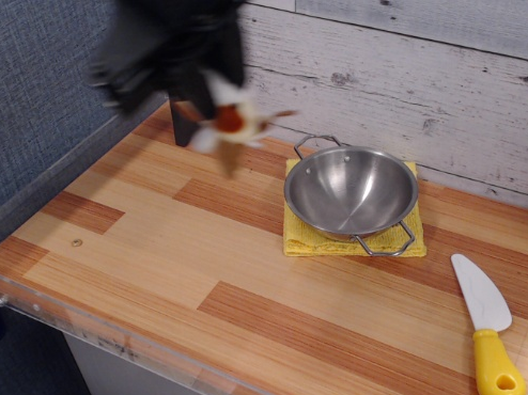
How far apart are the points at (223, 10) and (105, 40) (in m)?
0.056
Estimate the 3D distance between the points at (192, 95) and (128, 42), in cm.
4.2
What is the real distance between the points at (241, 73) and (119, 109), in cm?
7.2
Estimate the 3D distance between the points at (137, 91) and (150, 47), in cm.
2.4
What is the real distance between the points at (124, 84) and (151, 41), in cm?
2.7
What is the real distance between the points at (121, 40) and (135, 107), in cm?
3.1
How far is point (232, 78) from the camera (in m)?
0.342
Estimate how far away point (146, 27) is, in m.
0.285
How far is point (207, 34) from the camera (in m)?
0.312
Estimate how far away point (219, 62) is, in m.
0.336
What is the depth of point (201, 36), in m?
0.309
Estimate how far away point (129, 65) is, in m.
0.280
